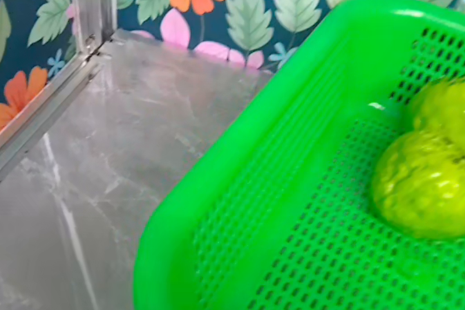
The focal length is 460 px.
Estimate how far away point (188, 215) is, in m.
0.23
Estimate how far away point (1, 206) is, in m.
0.34
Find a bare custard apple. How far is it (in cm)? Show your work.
Location: (430, 189)
Edges: (406, 233), (452, 143)
Size in pixels = √((452 − 406)² + (233 − 143)²) = 101 px
Real size ≈ 6.5 cm
Distance = focal length × real size / size in pixels = 460 × 6.5 / 101 = 29.6 cm
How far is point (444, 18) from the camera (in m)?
0.40
